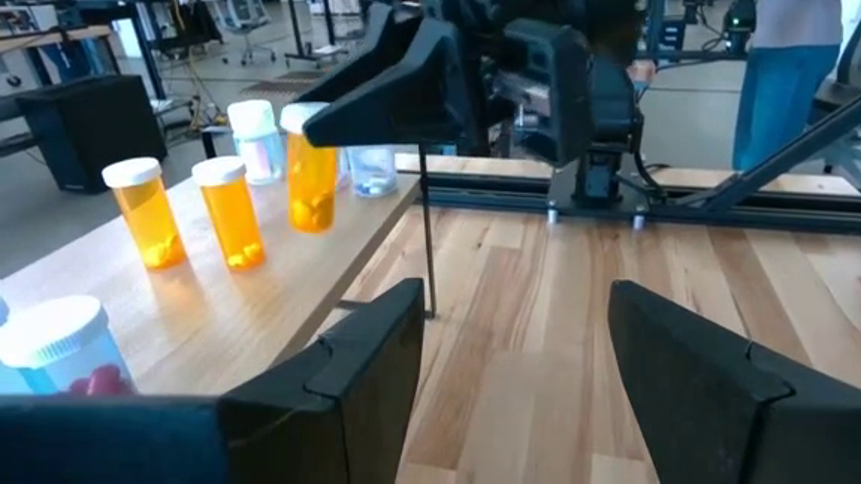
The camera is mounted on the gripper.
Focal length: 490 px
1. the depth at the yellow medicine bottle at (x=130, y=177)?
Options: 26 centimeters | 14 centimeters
26 centimeters
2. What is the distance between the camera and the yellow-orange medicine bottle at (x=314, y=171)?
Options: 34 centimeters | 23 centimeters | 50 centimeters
23 centimeters
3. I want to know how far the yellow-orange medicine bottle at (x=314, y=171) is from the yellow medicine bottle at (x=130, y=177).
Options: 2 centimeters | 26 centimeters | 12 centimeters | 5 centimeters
12 centimeters
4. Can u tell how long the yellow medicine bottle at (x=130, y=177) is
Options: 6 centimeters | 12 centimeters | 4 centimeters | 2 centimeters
6 centimeters
